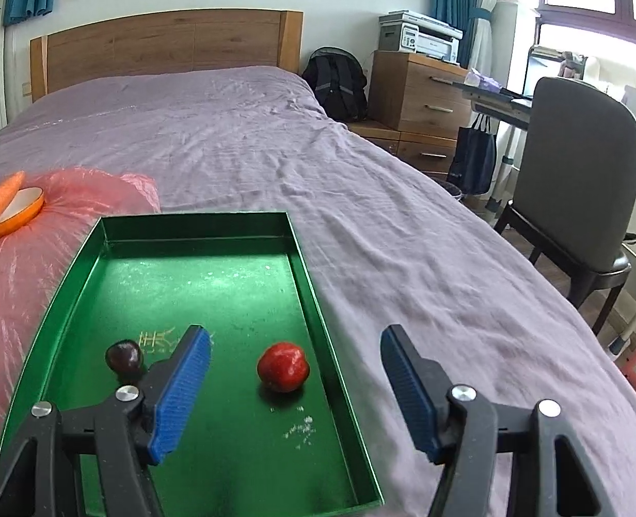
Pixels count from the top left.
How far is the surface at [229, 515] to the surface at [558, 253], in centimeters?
93.3cm.
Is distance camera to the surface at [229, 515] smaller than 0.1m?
No.
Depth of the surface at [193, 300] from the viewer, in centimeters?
26.6cm.
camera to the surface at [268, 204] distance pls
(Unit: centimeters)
42.2cm.
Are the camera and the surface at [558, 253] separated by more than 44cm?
Yes.
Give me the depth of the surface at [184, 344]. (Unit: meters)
0.102m.
